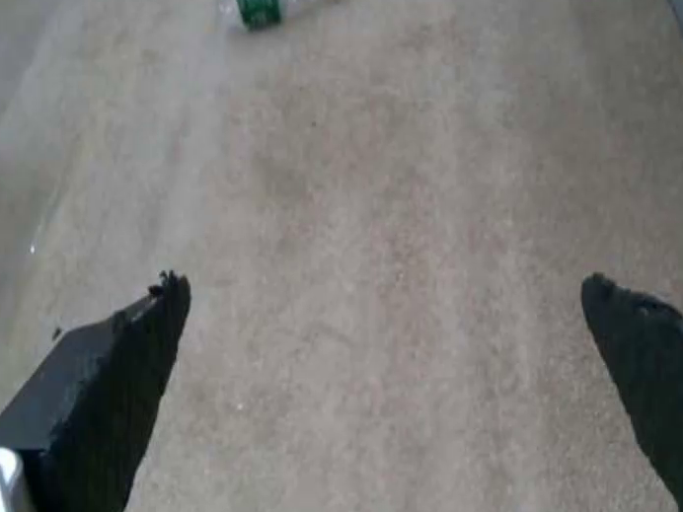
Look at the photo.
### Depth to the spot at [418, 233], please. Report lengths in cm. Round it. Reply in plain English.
Its depth is about 47cm.

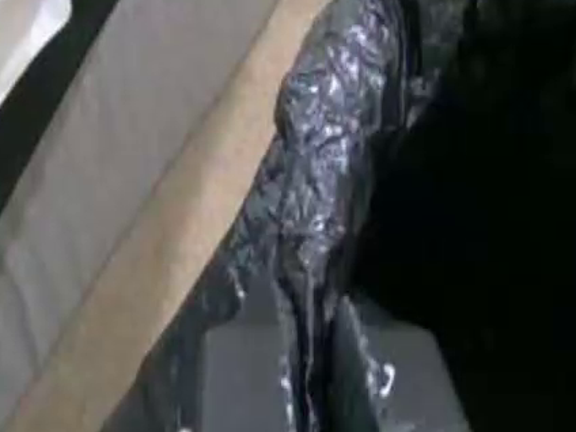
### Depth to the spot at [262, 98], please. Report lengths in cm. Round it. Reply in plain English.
Its depth is about 85cm.

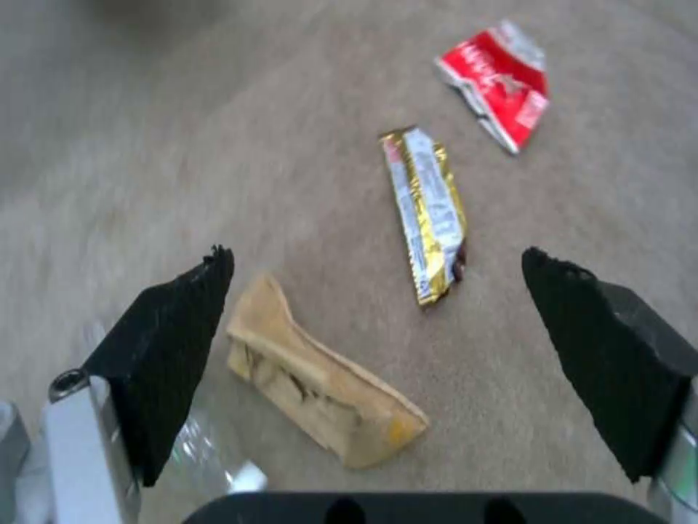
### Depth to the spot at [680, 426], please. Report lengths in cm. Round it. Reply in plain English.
Its depth is about 7cm.

